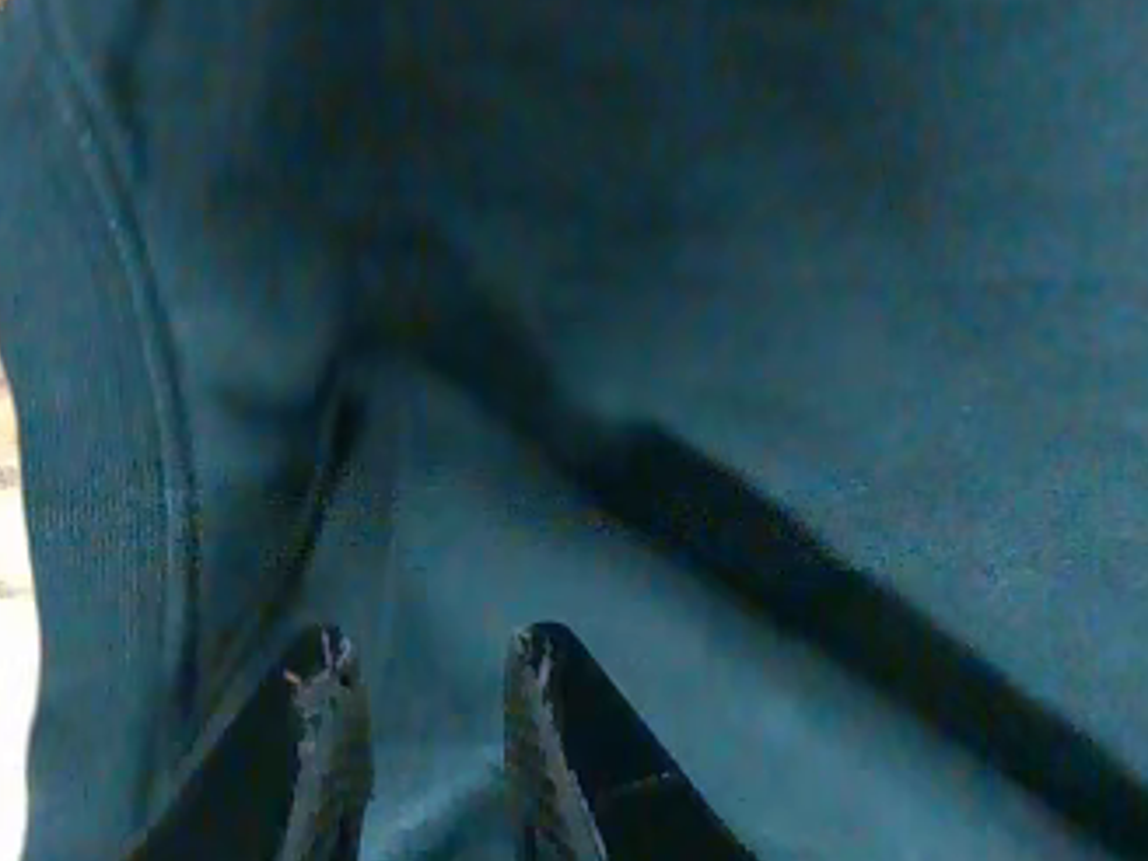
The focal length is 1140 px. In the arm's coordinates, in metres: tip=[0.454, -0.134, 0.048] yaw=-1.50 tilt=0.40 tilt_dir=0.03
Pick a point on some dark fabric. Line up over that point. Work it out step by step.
Dark fabric: at (813, 64)
Spot straight below the gripper: (422, 528)
Error right in the picture ≈ 0.048 m
Error up in the picture ≈ 0.059 m
Picture right, in the arm's axes = (cos(yaw), sin(yaw)) = (cos(-1.50), sin(-1.50)) = (0.071, -0.997)
Picture up, in the arm's axes = (-sin(yaw), cos(yaw)) = (0.997, 0.071)
Move = error right * picture right + error up * picture up = 0.048 * (0.071, -0.997) + 0.059 * (0.997, 0.071) = (0.062, -0.044) m
Goal = tip + move = (0.454, -0.134) + (0.062, -0.044) = (0.516, -0.178) m
Length of the move = sqrt(0.062^2 + (-0.044)^2) = 0.076 m
Already lined up (within 0.02 m)? 0.076 >= 0.02, so no
